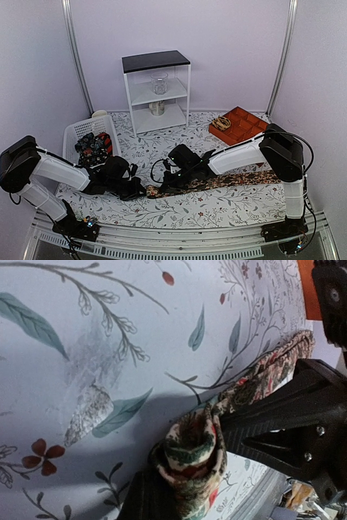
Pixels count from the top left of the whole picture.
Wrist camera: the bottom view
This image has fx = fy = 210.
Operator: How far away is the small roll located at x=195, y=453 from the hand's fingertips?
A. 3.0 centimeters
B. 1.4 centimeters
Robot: A.
